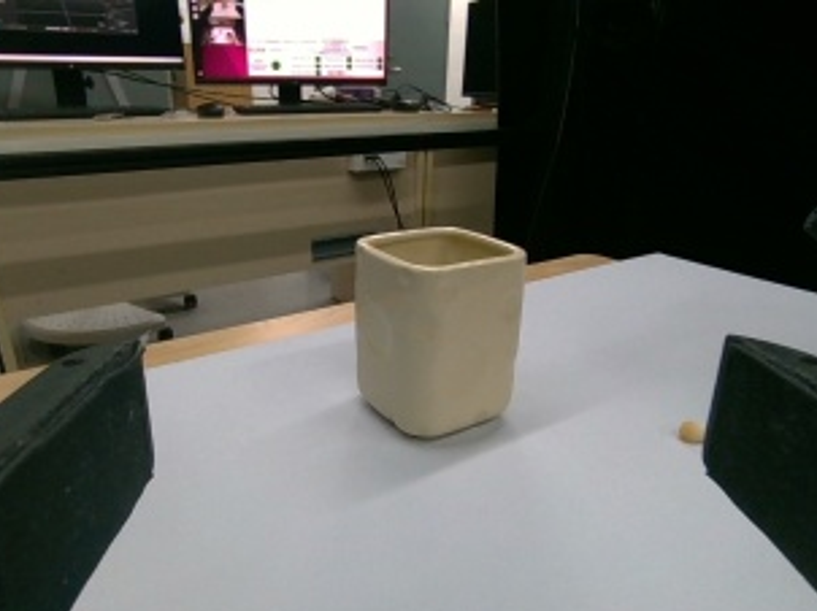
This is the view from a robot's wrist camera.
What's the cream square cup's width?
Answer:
That'd be about 0.097m.
